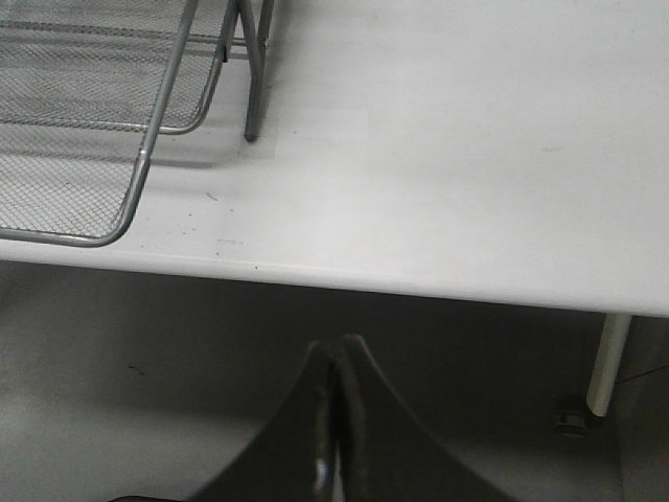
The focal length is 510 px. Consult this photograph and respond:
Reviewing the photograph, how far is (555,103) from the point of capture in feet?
1.417

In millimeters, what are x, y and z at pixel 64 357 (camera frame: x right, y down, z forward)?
(-585, 259, 1138)

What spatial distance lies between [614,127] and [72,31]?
1.565 ft

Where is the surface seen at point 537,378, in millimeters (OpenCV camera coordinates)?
(427, 287, 1071)

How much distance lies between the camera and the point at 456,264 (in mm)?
378

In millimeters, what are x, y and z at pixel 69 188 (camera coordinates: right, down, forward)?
(-210, -40, 417)

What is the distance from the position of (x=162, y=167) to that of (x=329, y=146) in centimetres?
13.7

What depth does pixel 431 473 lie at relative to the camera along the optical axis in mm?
64

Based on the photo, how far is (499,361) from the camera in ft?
3.572

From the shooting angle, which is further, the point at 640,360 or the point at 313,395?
the point at 640,360

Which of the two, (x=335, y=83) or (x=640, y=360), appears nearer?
(x=335, y=83)

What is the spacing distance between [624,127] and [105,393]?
3.527 ft

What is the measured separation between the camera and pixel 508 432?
1033 mm

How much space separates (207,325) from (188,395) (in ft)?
0.494

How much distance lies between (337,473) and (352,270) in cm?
29.2

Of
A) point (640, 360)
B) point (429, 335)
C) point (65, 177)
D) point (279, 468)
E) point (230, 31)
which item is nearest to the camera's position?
point (279, 468)

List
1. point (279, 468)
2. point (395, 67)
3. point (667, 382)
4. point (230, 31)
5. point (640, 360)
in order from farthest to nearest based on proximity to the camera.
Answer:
point (640, 360)
point (667, 382)
point (395, 67)
point (230, 31)
point (279, 468)

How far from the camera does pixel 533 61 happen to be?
0.451m

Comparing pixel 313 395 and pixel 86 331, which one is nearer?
pixel 313 395

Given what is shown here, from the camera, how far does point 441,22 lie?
1.553 feet

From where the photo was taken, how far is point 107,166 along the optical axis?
42.3 cm

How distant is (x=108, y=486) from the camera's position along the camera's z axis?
3.365 feet

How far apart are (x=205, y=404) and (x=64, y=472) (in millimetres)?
301
